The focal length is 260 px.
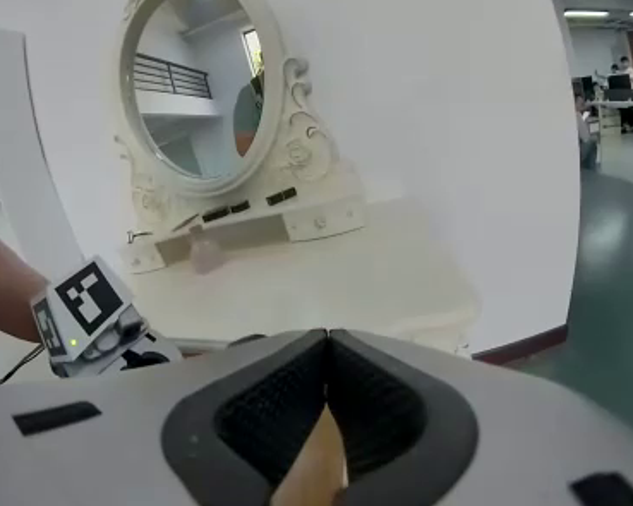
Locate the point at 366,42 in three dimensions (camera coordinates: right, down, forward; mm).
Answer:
(121, -508, 495)

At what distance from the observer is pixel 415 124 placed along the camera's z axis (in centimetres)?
57.4

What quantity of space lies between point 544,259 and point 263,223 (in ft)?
2.936

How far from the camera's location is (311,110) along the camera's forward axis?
0.579m

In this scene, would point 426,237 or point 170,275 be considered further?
point 170,275

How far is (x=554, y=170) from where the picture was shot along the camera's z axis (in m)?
0.572

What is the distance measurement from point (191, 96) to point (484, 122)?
837 millimetres

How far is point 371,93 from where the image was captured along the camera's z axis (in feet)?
1.810

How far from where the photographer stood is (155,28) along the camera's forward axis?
1.788ft

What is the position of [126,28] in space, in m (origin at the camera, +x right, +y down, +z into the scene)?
(-0.591, -0.643, 0.496)

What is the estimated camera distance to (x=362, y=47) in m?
0.502

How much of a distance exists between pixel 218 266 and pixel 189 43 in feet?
2.115

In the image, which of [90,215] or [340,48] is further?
[90,215]

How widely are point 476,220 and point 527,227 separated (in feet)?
0.622

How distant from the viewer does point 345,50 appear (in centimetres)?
51.0

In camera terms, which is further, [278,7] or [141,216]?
[141,216]

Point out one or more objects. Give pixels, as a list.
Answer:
- oval mirror (196,83)

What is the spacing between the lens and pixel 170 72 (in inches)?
24.02
